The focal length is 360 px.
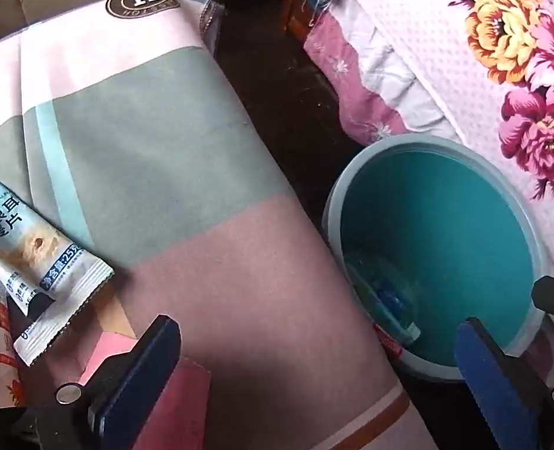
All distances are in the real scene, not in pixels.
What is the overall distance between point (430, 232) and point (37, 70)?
476 millimetres

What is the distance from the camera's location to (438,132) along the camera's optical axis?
48.9 cm

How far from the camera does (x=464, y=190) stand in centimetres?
36.1

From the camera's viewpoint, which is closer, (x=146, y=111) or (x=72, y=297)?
(x=72, y=297)

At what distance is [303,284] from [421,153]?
22.0 centimetres

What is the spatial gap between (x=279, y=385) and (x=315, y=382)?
0.73 inches

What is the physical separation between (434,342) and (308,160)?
53.5cm

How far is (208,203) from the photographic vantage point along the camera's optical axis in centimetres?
21.1

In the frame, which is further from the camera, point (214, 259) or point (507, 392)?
point (214, 259)

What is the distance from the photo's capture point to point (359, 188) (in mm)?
334

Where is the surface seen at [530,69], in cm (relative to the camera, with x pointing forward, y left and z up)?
(30.7, -28.3, 18.0)

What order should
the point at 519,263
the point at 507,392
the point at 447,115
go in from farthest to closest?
the point at 447,115 → the point at 519,263 → the point at 507,392

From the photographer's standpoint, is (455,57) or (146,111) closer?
(146,111)

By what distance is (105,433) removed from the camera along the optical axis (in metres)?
0.065

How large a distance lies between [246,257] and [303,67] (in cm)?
91.8

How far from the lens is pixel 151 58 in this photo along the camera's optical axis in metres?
0.258

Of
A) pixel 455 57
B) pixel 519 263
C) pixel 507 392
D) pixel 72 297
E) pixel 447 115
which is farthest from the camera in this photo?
pixel 447 115

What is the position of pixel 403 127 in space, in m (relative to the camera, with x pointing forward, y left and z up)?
(0.552, -0.206, 0.162)

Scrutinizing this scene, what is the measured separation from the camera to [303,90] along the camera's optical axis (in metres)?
0.941

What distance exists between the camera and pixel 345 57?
0.603 m

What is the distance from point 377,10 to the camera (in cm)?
45.7

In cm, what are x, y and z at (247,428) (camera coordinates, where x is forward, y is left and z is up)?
(16.1, 1.7, -10.2)

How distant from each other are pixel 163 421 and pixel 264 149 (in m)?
0.176
